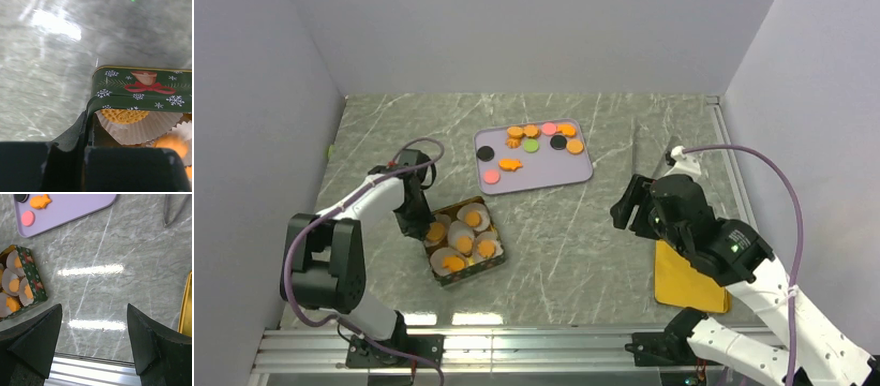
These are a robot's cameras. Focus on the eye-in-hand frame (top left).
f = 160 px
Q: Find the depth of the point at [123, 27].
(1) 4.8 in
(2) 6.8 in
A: (1)
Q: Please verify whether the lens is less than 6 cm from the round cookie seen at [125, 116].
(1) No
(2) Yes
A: (1)
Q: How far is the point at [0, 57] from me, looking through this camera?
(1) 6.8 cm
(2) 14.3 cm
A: (2)
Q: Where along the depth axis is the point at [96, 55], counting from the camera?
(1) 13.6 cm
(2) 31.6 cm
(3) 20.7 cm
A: (1)
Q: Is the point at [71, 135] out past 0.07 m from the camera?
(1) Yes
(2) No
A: (1)
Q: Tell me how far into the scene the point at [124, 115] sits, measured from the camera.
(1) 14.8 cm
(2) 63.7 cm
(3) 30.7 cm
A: (1)
